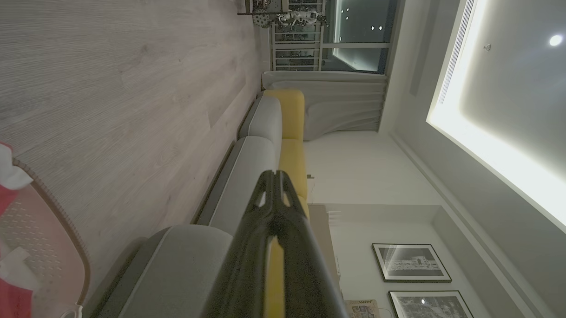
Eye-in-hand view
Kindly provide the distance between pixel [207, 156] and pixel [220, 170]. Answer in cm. Just about 24.9 cm.
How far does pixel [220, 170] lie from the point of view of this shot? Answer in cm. The depth is 156.3 cm.
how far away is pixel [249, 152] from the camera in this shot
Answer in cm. About 165.6 cm from the camera.
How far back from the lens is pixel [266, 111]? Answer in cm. I'd estimate 235.2 cm.
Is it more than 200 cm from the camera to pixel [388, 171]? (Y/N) Y
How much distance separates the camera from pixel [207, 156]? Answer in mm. About 1334 mm.
